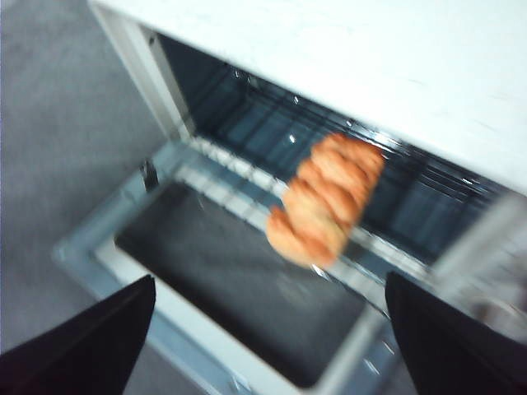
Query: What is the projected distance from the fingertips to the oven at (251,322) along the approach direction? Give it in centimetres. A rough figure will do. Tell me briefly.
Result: To be level with the oven at (251,322), the gripper must still advance 16 cm.
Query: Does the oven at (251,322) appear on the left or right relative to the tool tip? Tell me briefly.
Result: To grasp the oven at (251,322), the jaws have to slide left.
